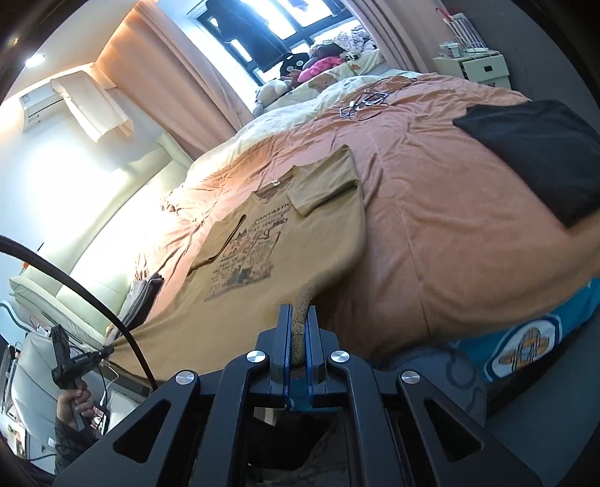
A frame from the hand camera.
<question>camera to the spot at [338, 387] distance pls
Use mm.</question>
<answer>71 mm</answer>
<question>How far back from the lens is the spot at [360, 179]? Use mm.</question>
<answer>423 mm</answer>
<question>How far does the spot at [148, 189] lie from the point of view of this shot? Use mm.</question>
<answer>1355 mm</answer>
